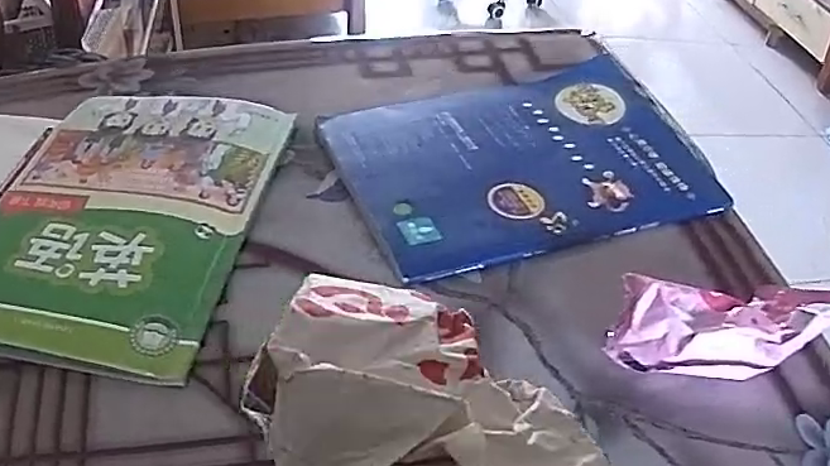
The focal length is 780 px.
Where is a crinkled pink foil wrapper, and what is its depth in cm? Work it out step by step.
Location: (720, 323)
Edge pixels: (726, 380), (733, 296)
Apparent size = √((733 - 726)² + (380 - 296)²) = 84 px
Physical size ≈ 4.7 cm
Depth = focal length · physical size / apparent size = 780 · 4.7 / 84 = 43.6 cm
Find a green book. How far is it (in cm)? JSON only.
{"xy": [114, 248], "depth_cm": 44.1}
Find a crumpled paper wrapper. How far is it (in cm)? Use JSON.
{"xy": [430, 462], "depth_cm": 9.6}
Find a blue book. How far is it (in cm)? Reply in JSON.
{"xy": [518, 172], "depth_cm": 52.7}
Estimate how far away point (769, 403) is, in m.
0.41
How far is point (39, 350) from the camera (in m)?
0.39
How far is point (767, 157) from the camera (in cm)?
200.6
